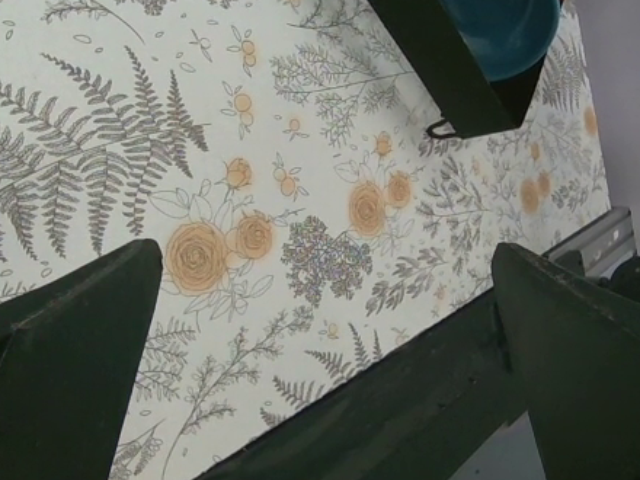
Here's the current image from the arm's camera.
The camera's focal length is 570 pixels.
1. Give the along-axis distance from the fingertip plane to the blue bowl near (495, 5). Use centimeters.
It's 31.0 centimetres.
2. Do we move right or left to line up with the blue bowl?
Right.
